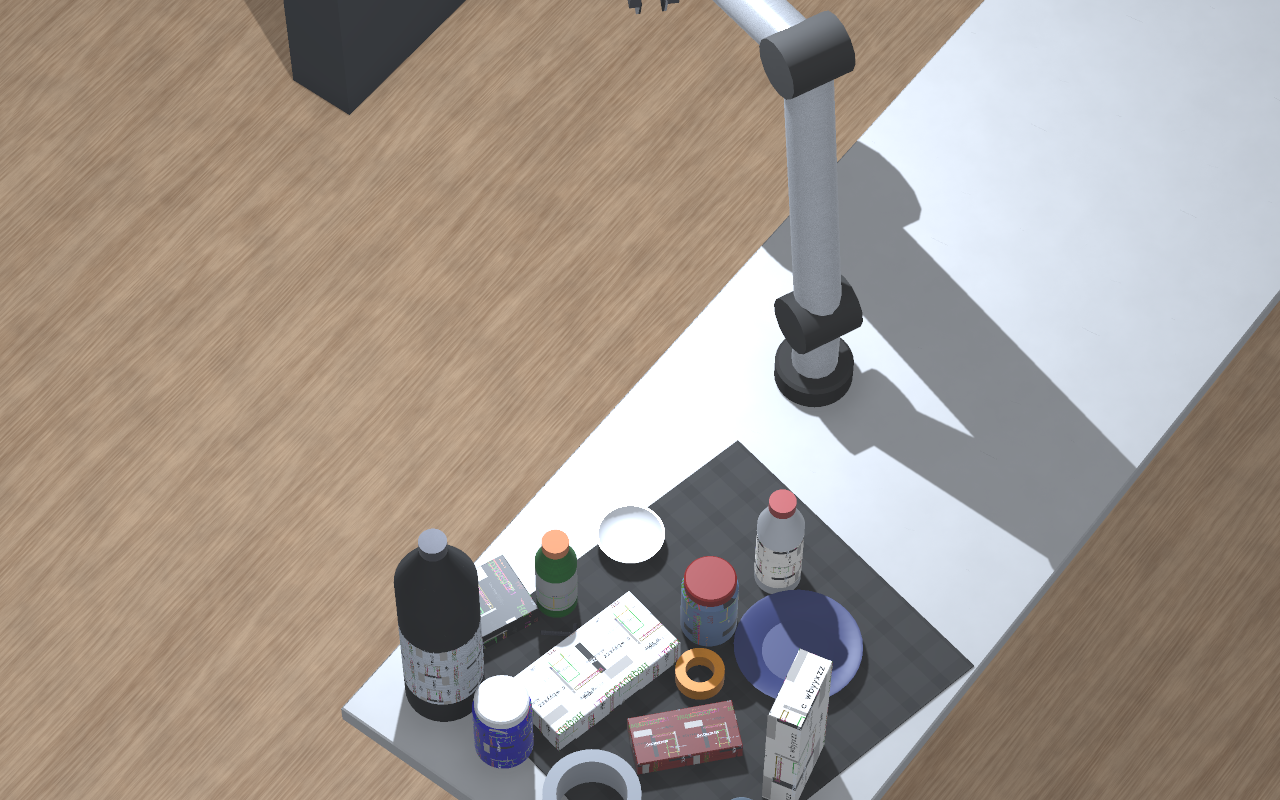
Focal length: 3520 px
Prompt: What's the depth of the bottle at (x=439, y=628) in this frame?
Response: Maybe 367 centimeters.

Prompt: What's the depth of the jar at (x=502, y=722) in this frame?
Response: Maybe 372 centimeters.

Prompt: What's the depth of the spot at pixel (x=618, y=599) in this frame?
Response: Maybe 388 centimeters.

